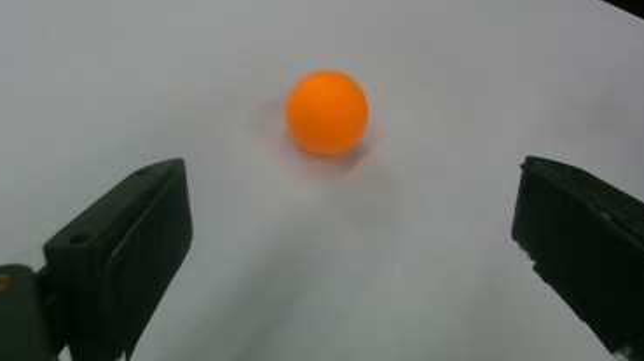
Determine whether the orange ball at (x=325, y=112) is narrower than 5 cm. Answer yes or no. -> Yes
